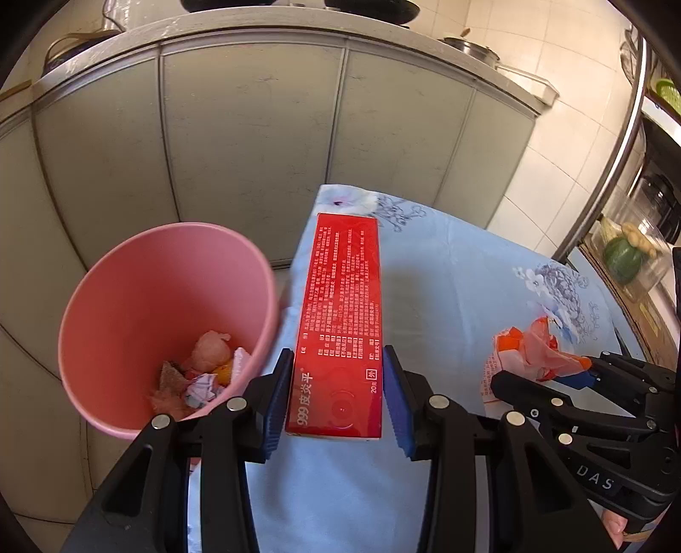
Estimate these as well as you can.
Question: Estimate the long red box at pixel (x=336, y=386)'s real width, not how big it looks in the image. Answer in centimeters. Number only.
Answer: 3.9

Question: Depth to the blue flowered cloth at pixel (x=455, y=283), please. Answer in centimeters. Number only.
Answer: 25.9

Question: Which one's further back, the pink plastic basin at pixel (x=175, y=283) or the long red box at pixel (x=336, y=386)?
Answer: pink plastic basin

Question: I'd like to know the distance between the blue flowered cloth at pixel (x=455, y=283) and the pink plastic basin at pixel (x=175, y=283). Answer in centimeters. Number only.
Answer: 32.5

